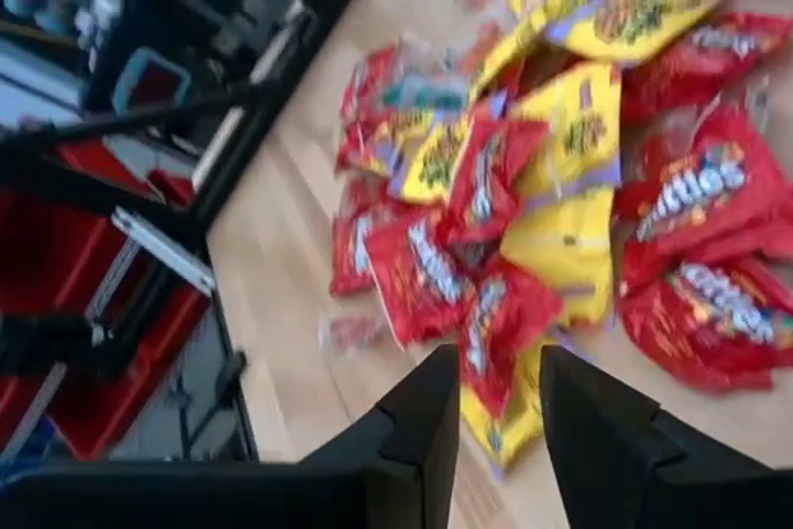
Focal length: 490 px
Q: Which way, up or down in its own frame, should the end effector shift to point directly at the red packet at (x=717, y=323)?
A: Down.
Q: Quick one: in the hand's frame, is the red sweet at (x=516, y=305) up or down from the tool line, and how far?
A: 48 millimeters down.
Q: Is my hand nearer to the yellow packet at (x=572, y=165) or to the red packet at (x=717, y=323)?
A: the red packet
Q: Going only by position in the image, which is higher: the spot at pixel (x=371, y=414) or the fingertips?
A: The fingertips.
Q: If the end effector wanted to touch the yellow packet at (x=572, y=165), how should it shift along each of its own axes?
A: 48 millimeters to the right, then 21 millimeters up, then 157 millimeters forward.
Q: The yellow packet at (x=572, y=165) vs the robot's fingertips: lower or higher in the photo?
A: Higher.
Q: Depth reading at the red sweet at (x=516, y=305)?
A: Around 254 millimeters.
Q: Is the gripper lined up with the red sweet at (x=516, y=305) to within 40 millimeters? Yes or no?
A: No.
